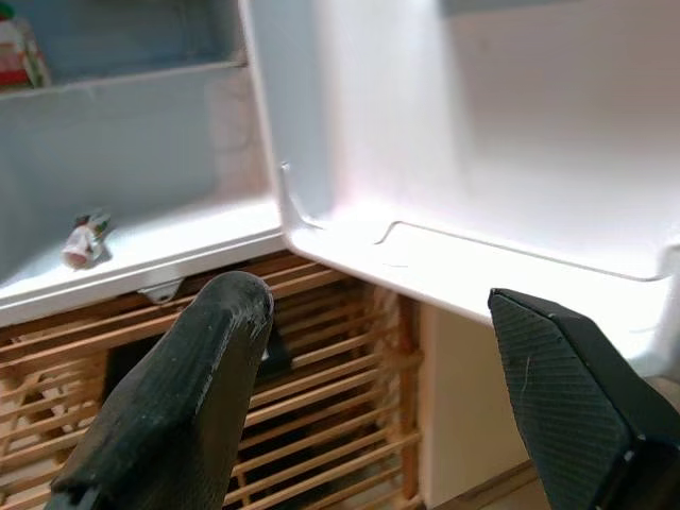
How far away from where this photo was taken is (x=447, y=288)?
308 millimetres

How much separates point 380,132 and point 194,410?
32.5 cm

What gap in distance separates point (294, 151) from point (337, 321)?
1.269ft

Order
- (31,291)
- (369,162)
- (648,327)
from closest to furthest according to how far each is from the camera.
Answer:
1. (648,327)
2. (369,162)
3. (31,291)

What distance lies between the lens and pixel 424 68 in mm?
306

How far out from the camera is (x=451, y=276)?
0.32m

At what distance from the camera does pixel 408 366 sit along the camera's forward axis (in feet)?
2.10

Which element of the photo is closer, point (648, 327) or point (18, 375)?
point (648, 327)

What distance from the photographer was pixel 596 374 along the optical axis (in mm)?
64

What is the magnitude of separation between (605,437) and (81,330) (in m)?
0.51

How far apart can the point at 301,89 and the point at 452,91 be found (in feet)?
0.44

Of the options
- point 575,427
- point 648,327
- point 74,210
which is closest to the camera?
point 575,427

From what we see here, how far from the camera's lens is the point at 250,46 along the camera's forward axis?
33.7 cm

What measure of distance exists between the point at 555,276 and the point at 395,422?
1.754 ft

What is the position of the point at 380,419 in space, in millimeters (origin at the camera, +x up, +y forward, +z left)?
(-288, 760, -65)

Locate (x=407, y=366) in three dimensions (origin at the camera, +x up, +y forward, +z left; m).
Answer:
(-0.163, 0.640, -0.094)

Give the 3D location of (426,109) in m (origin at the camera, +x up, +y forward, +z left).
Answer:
(0.108, 0.318, -0.061)

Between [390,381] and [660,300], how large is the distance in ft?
1.68

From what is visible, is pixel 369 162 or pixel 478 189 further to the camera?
pixel 369 162

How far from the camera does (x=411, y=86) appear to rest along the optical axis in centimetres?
31.9

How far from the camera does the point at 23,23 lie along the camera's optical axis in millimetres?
474

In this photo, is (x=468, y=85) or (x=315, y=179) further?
(x=315, y=179)

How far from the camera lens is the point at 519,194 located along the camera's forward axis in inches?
11.46
